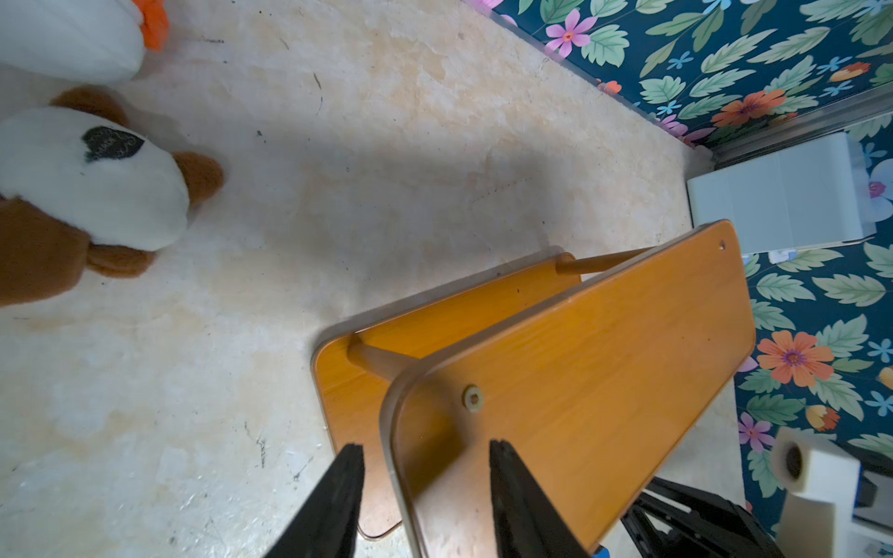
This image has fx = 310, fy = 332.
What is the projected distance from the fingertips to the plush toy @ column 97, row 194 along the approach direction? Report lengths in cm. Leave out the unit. 8
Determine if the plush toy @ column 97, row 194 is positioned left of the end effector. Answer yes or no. yes
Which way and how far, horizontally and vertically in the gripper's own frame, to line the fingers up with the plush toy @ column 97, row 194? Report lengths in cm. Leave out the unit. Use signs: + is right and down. [-16, -6]
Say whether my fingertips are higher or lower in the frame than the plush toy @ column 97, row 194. lower
